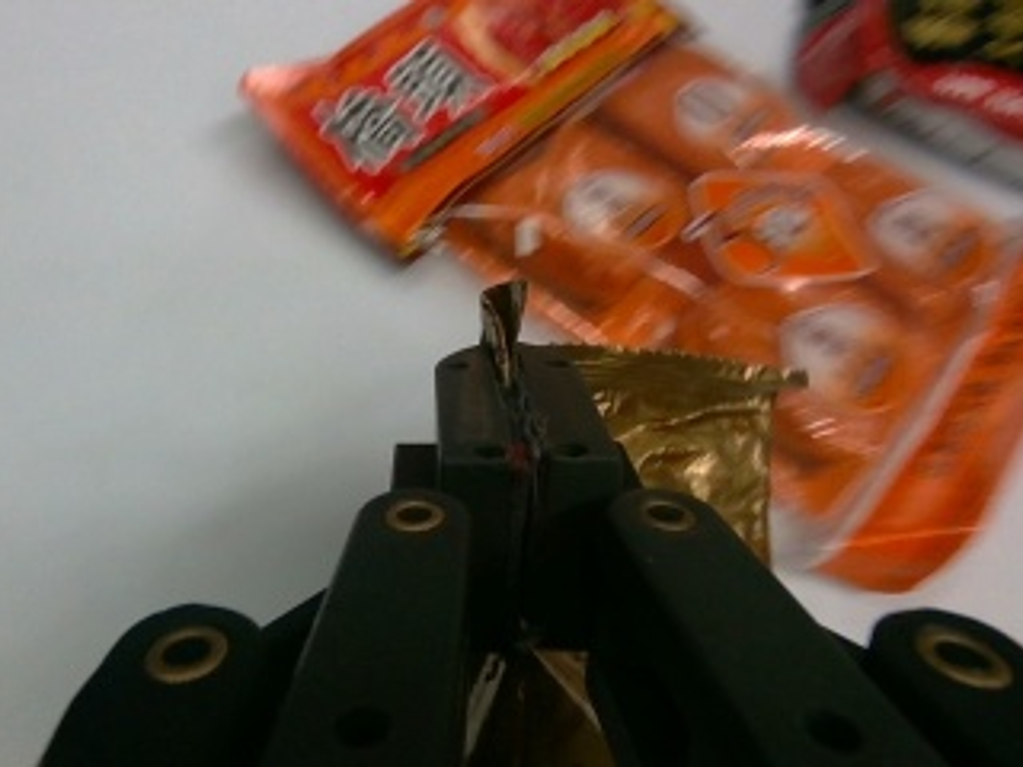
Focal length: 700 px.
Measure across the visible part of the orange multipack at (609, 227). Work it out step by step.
True size ≈ 25.5 cm
Edge pixels: (297, 68), (1021, 437)
Size in pixels = √((1021 - 297)² + (437 - 68)²) = 813 px
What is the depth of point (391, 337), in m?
0.22
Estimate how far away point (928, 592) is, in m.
0.19
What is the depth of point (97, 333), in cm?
20.9
